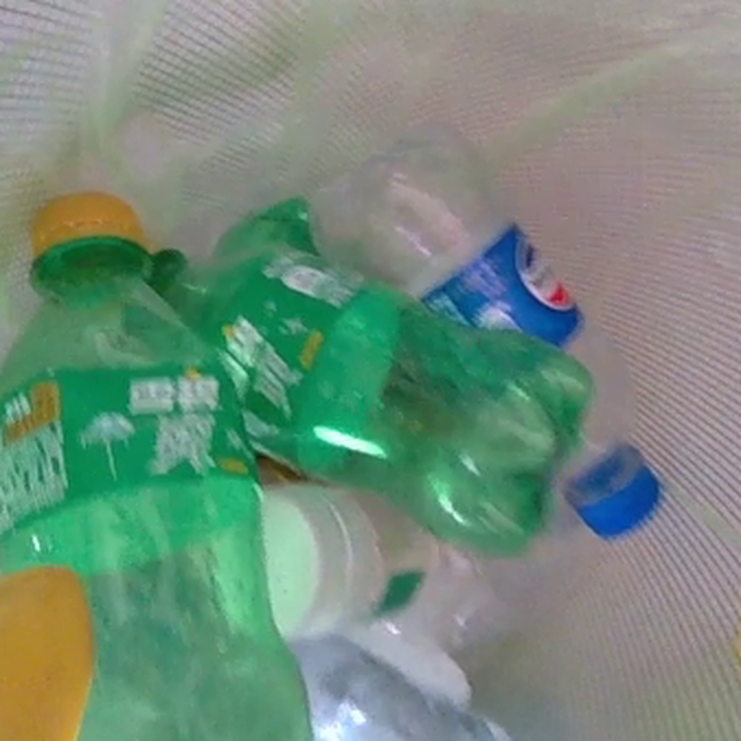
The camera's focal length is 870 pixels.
Scanning the photo from the right edge inward, does the green bottle at pixel 121,461 show up later than the white cap at pixel 325,566?
[1] no
[2] yes
[2]
Using a camera frame where z increases straight out from the lens, is the z value of the blue label at pixel 505,290 larger than that of the green bottle at pixel 121,461?
[1] yes
[2] no
[1]
To focus on the green bottle at pixel 121,461 instead of the blue label at pixel 505,290, should a photographer set the lens nearer or farther?
[1] farther
[2] nearer
[2]
To switch this shot from landscape to portrait, suppose you rotate it a quarter turn to the left, counterclockwise. Would the white cap at pixel 325,566 then sit above or below the green bottle at pixel 121,461?
[1] above
[2] below
[1]
Trimming the picture strip by strip from its bottom, does the blue label at pixel 505,290 survive longer than the white cap at pixel 325,566?
[1] no
[2] yes
[2]
